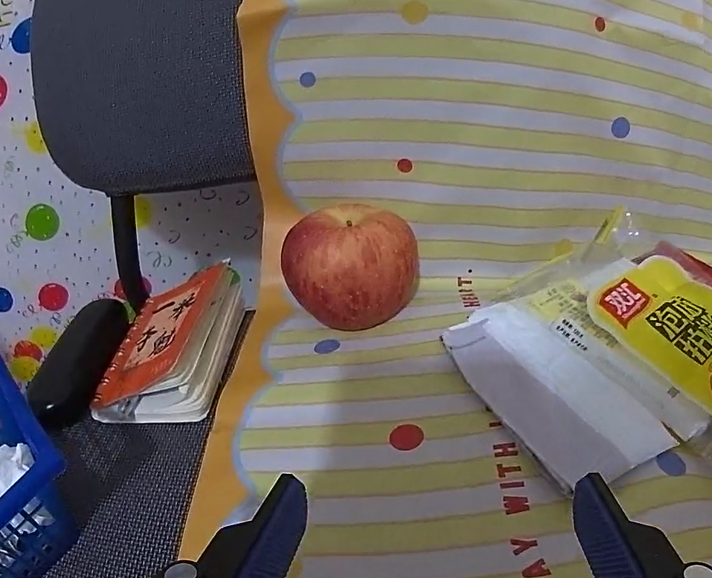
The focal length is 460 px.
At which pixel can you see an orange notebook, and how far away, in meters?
(173,343), 0.234 meters

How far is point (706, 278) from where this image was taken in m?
0.215

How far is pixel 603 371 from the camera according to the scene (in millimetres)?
190

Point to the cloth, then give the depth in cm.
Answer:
[508, 120], 25.3 cm

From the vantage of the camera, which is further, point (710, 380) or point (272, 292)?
point (272, 292)

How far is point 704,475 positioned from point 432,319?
0.172m

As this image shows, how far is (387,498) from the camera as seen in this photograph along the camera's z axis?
169mm

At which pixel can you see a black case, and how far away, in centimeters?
(77, 358), 24.2 centimeters

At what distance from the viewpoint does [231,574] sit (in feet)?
0.236

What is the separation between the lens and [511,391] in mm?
197

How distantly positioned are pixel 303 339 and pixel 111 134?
201 mm

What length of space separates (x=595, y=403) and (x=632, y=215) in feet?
0.572

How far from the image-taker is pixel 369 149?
0.904 ft

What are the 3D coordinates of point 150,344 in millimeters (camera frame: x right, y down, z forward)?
(-121, 28, 249)

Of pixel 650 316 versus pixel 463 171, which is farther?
pixel 463 171

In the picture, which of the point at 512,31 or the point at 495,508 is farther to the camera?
the point at 512,31

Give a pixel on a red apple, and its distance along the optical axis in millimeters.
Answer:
(352, 265), 237 millimeters

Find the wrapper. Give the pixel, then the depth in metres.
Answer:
[701,343], 0.177 metres

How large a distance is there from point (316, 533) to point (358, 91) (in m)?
0.233

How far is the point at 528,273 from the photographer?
11.88 inches

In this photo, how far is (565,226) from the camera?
290mm

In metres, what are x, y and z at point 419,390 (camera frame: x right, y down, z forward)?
(0.030, 0.049, 0.218)

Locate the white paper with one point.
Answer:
(553, 395)
